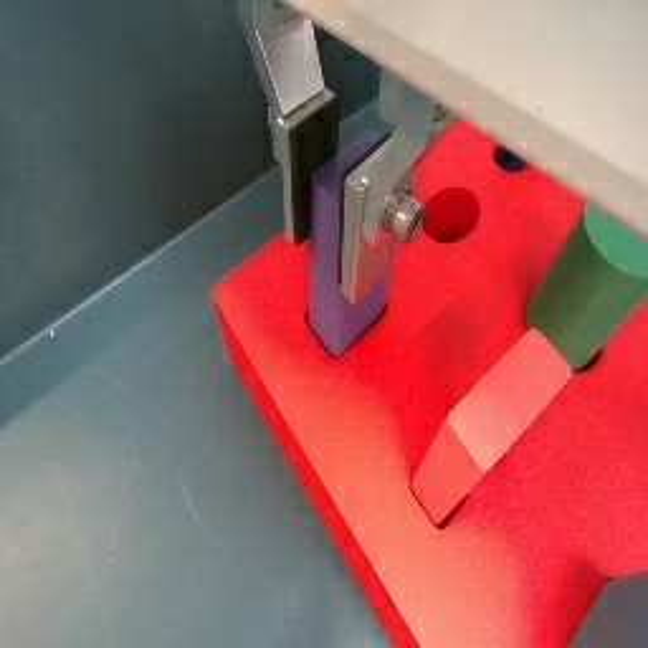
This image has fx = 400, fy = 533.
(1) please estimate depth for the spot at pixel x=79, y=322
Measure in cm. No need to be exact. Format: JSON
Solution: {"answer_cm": 24}
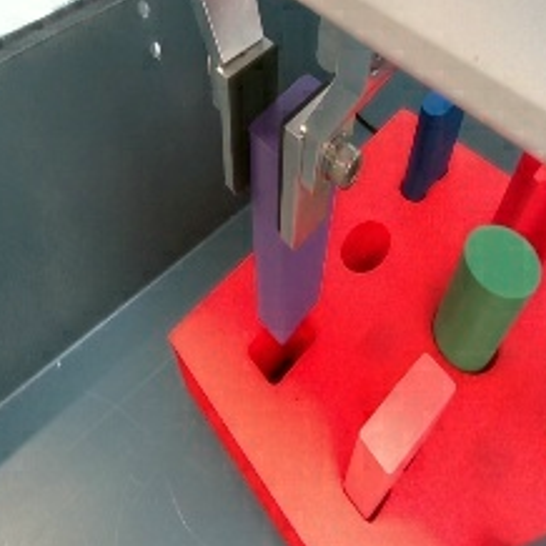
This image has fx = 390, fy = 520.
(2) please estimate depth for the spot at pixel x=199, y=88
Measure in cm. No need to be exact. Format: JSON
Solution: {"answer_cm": 28}
